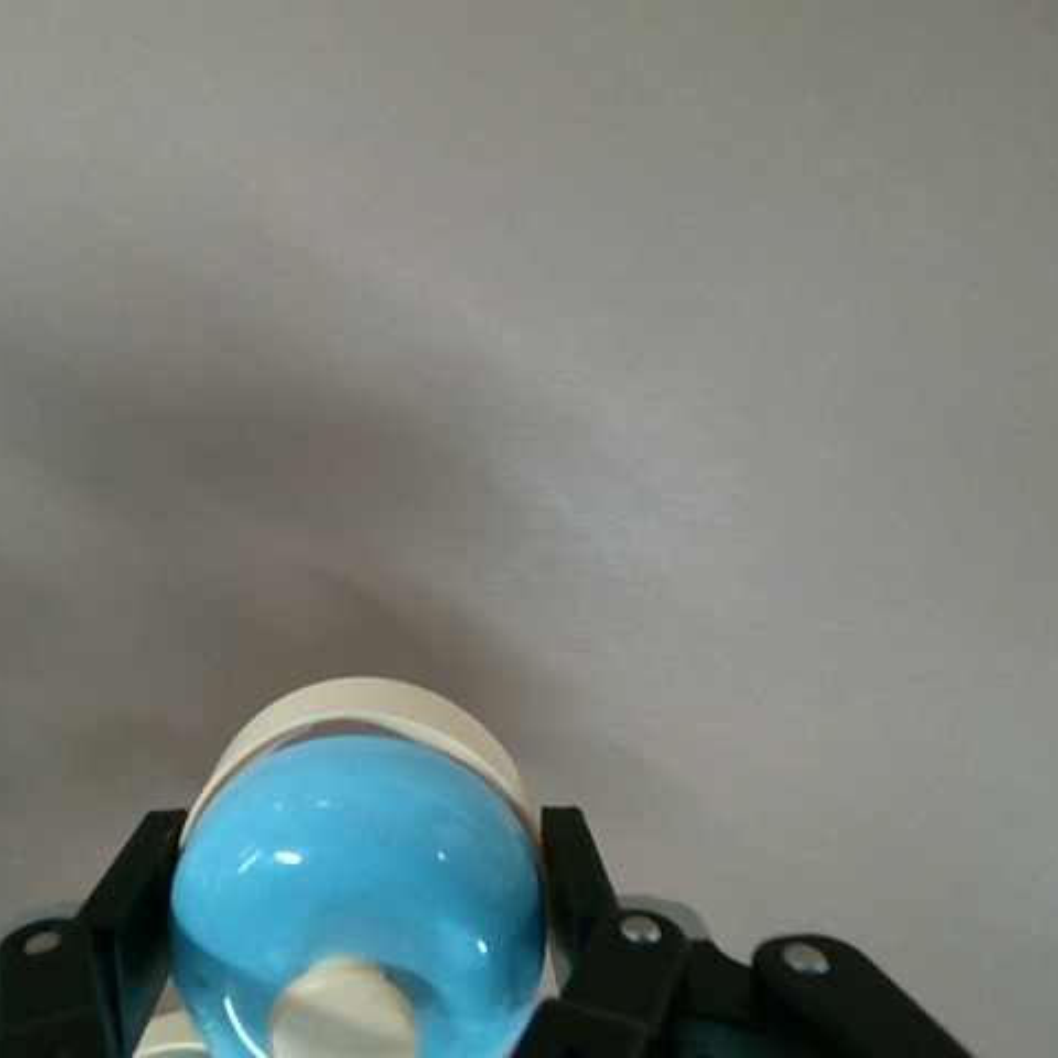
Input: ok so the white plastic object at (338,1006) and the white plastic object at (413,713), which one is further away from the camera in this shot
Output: The white plastic object at (413,713) is more distant.
